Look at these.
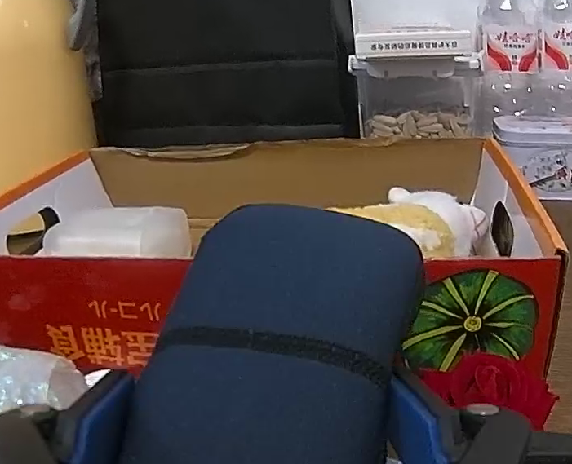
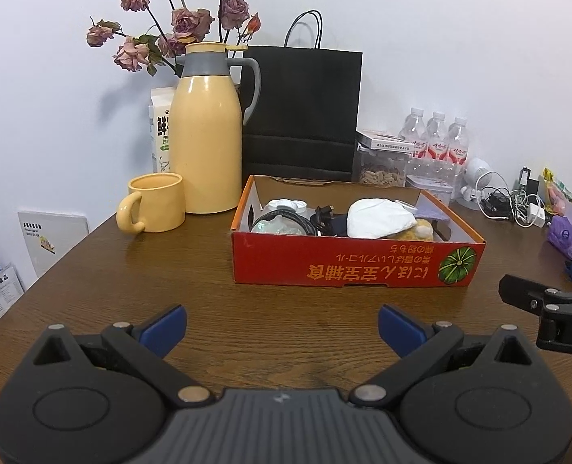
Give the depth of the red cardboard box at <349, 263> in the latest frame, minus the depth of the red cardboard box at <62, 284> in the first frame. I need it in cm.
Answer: 7.2 cm
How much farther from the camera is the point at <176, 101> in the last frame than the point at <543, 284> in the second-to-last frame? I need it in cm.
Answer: 23.0 cm
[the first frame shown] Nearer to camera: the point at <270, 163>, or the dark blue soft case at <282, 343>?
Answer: the dark blue soft case at <282, 343>
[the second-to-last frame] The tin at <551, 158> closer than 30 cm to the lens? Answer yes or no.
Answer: no
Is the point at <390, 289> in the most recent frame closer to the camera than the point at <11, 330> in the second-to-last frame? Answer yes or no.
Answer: no
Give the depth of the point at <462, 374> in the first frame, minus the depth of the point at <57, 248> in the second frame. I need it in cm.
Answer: -67.8 cm
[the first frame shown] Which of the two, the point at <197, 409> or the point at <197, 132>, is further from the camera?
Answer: the point at <197, 132>
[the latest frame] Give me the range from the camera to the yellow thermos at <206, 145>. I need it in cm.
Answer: 48.3 cm
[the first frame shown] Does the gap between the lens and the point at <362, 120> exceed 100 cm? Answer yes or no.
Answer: no
